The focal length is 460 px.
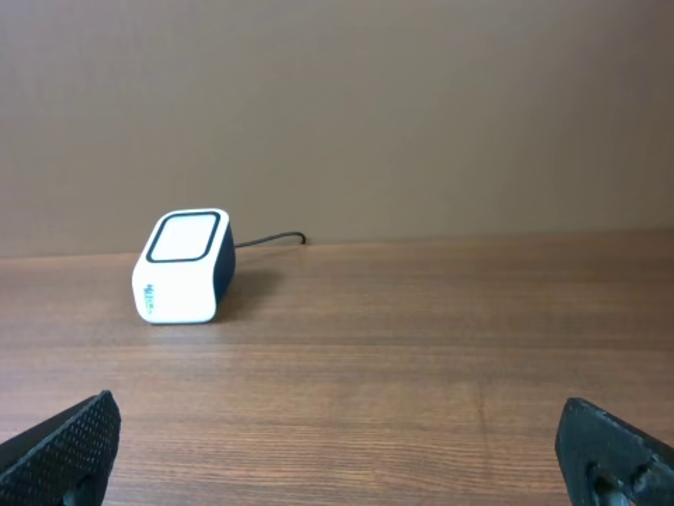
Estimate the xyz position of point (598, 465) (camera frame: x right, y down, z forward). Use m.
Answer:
(0.046, 0.038, 0.080)

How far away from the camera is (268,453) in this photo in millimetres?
320

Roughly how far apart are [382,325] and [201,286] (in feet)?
0.616

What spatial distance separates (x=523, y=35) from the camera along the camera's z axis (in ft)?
1.668

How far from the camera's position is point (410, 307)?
47.4cm

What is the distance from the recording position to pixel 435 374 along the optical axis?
0.378 m

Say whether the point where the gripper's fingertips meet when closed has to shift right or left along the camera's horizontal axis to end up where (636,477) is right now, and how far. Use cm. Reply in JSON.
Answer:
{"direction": "right", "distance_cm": 4.7}

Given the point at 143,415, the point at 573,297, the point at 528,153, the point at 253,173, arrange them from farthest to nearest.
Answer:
the point at 253,173, the point at 528,153, the point at 573,297, the point at 143,415

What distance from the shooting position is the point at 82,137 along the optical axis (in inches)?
24.16

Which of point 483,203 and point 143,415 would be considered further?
point 483,203

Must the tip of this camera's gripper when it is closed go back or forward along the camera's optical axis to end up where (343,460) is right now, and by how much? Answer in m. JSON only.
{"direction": "forward", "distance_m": 0.214}

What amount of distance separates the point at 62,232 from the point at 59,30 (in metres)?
0.284

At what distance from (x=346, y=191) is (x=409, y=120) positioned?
0.123 meters

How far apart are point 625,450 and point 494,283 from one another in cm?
44.8

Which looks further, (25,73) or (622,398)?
(25,73)

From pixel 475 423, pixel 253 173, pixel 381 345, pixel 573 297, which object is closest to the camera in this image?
pixel 475 423

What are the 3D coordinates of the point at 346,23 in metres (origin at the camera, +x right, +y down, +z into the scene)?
(0.011, -0.264, 0.521)

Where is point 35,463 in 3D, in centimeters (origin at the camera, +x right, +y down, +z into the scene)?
(-4.6, 3.2, 7.0)

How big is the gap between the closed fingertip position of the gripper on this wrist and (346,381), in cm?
29.5

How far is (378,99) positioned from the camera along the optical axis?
555mm

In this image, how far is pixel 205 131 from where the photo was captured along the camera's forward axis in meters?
0.594

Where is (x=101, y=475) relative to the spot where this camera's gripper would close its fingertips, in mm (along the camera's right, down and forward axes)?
(-46, 9, -6)

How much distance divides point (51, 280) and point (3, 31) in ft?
1.045

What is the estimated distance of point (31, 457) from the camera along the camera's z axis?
0.226 feet

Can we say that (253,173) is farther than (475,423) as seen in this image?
Yes

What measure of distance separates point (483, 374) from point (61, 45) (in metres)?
0.616

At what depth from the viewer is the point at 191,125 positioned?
59.2 centimetres
